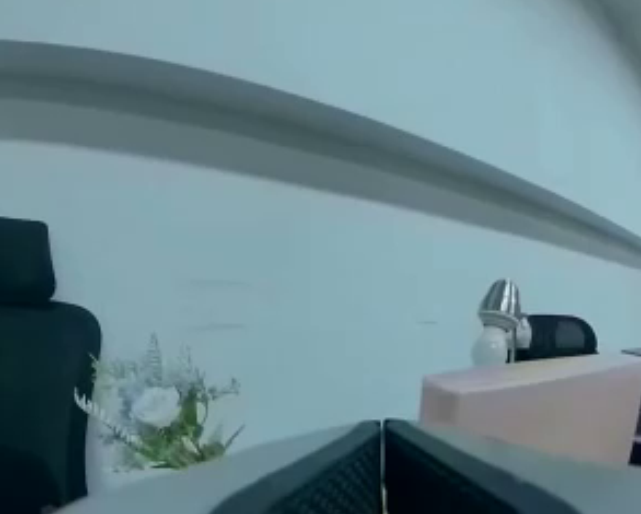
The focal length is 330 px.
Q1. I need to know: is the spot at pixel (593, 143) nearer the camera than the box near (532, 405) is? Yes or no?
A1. No

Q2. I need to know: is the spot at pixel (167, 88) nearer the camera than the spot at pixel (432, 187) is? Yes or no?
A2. Yes

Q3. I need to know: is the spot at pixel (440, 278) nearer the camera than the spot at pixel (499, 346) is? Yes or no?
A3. No

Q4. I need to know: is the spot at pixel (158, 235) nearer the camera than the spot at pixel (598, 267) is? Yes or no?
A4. Yes

